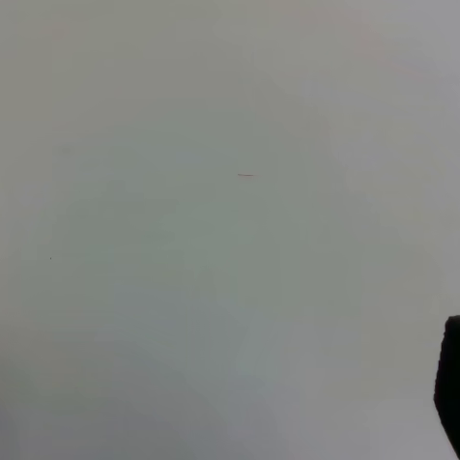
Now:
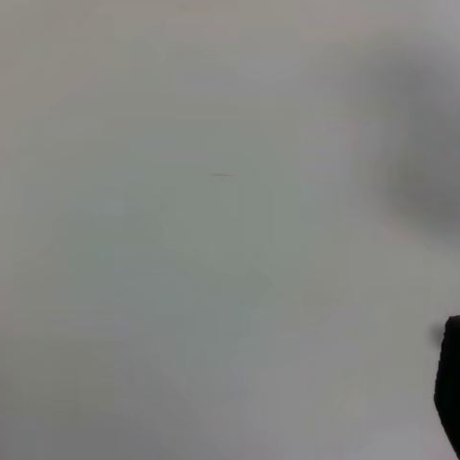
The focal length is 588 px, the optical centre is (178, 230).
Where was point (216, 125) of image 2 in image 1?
[264, 124]
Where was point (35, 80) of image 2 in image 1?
[85, 76]
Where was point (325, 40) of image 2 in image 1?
[377, 41]
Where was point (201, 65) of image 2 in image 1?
[250, 64]
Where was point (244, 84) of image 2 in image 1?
[294, 84]
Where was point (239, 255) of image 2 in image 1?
[283, 256]
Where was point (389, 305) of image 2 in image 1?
[438, 314]
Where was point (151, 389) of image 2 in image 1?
[191, 387]
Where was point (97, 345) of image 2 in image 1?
[139, 340]
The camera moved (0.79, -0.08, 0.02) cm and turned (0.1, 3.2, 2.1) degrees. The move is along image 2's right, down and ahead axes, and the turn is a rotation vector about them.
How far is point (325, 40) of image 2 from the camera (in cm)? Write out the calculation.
Match in image 1: (377, 41)
Lens distortion: small
Without the rotation = (377, 41) rotated by (-0.1, -3.2, -2.1) degrees = (334, 39)
Parallax in x = 334 − 325 = 9 px, too small to triangulate
Estimated depth ≈ 54.3 cm
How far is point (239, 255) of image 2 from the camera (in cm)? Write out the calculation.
Match in image 1: (283, 256)
Lens distortion: small
Without the rotation = (283, 256) rotated by (-0.1, -3.2, -2.1) degrees = (250, 254)
Parallax in x = 250 − 239 = 11 px
Pixels from centre = 250 − 178 = 72 px
Depth = (focal length × move right − pixels from centre × move ahead) ÷ parallax = (588 × 0.79 − 72 × 0.02) ÷ 11 = (464.52 − 1.44) ÷ 11 = 463.08 ÷ 11 = 42.1 cm
